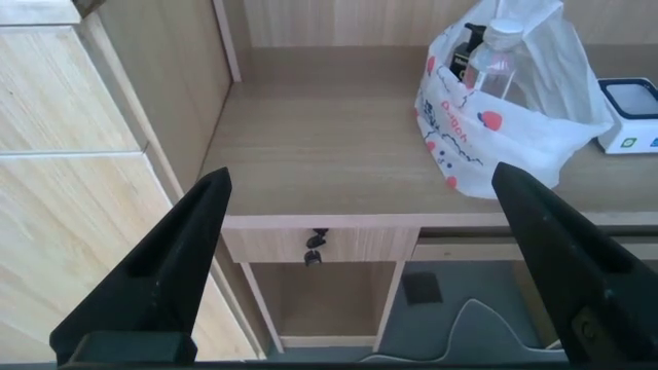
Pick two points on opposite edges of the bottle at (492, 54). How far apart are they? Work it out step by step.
Actual size: about 4.7 cm
Edges: (476, 49), (516, 62)
Size in pixels = sqrt((516 - 476)^2 + (62 - 49)^2) = 42 px
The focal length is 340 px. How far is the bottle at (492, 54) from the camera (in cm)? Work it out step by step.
Distance from the camera = focal length * actual size / size in pixels = 340 * 4.7 / 42 = 38.0 cm
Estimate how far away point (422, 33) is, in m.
0.694
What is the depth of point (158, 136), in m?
0.371
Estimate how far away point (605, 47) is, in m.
0.727
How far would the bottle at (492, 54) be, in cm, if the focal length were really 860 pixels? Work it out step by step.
Distance from the camera = focal length * actual size / size in pixels = 860 * 4.7 / 42 = 96.2 cm
